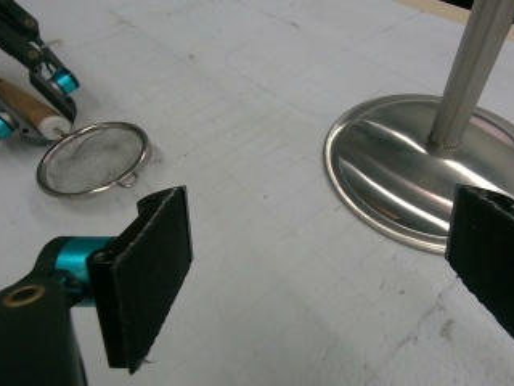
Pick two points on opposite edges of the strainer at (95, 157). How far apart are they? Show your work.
Physical span: about 7.3 cm
Endpoints: (37, 170), (150, 146)
Apparent span = sqrt((150 - 37)^2 + (170 - 146)^2) = 116 px
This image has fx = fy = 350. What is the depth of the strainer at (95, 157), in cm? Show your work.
Depth = focal length * physical span / apparent span = 350 * 7.3 / 116 = 22.0 cm
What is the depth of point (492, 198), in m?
0.087
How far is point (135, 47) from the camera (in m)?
0.355
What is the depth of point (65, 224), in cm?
20.8
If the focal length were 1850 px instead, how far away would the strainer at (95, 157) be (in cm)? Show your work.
Depth = focal length * physical span / apparent span = 1850 * 7.3 / 116 = 116.4 cm
